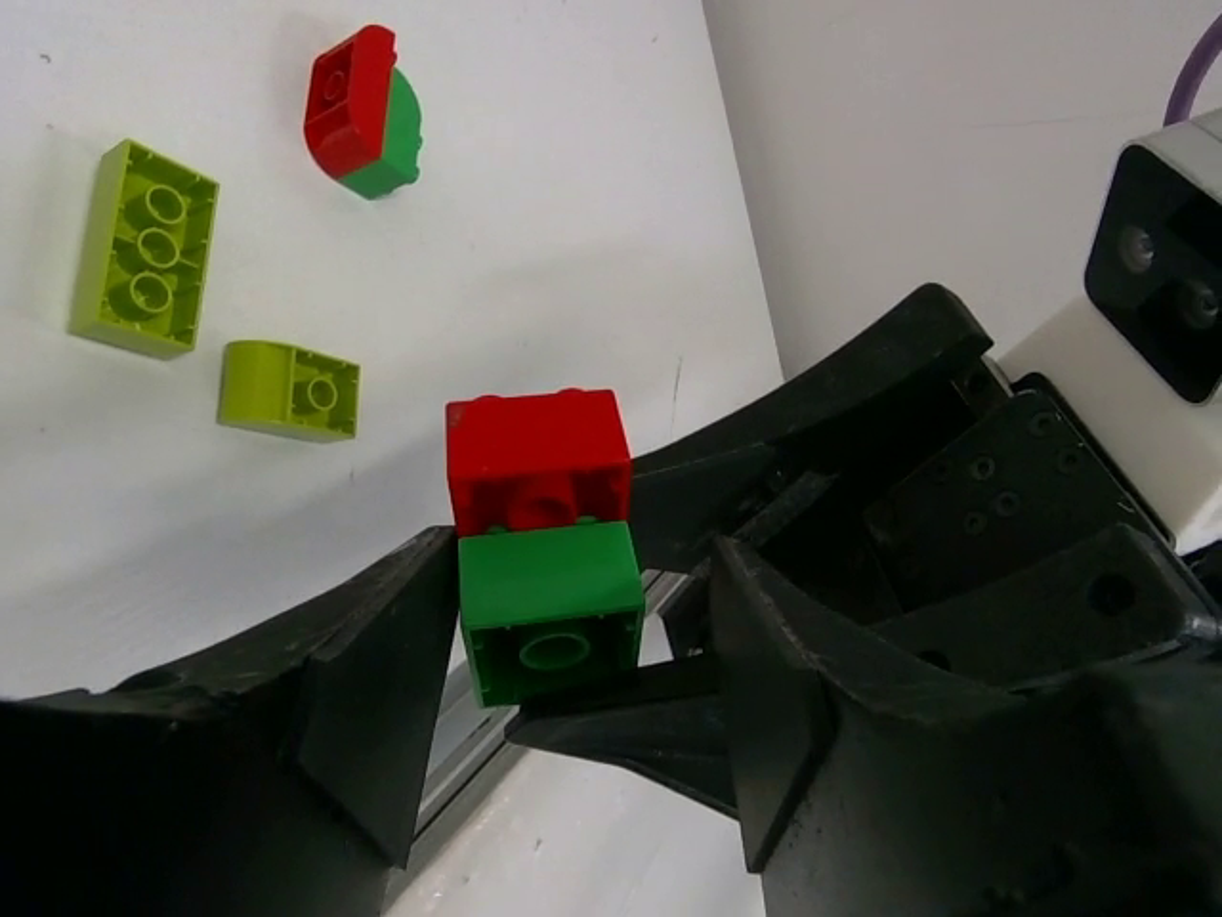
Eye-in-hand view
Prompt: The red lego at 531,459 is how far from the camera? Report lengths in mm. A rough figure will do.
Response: 131 millimeters

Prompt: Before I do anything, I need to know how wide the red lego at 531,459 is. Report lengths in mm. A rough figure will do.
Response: 32 millimeters

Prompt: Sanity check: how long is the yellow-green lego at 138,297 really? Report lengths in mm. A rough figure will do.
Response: 66 millimeters

